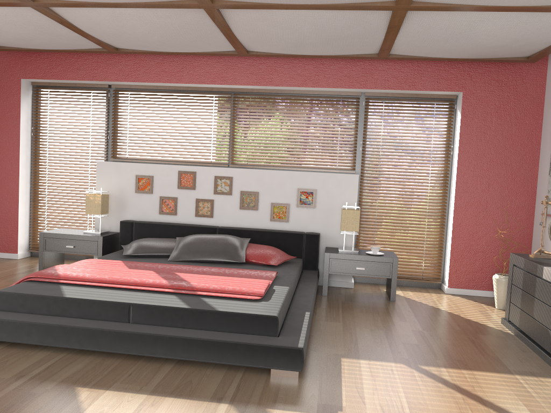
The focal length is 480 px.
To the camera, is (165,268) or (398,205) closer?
(165,268)

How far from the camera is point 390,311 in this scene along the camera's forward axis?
4211 mm

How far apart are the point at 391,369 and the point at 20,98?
501 cm

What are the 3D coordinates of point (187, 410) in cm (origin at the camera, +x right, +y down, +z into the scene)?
(-42, 97, 228)

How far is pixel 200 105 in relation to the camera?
5.44 m

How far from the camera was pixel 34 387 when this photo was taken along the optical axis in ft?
7.98

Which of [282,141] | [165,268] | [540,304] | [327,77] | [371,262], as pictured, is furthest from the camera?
[282,141]

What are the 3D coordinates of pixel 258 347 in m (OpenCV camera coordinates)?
(-0.10, 0.79, 2.70)

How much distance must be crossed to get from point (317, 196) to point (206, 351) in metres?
2.64

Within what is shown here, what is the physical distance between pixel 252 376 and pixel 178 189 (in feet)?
9.64

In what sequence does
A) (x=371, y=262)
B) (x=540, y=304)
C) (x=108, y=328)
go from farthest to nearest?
(x=371, y=262), (x=540, y=304), (x=108, y=328)

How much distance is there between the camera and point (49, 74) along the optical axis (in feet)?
17.9

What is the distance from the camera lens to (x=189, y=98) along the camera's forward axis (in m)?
5.46

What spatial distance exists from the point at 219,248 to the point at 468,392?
245cm

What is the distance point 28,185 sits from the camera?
5.75 m

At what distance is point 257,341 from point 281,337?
0.16 meters

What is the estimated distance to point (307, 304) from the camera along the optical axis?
3587mm

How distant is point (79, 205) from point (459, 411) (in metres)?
4.74

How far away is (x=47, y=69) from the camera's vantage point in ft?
17.9

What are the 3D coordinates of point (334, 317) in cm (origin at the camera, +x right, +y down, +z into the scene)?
(49, 92, 394)

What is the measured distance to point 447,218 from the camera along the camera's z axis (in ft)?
17.0

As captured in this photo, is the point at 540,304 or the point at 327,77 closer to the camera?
the point at 540,304

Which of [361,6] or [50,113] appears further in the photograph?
[50,113]
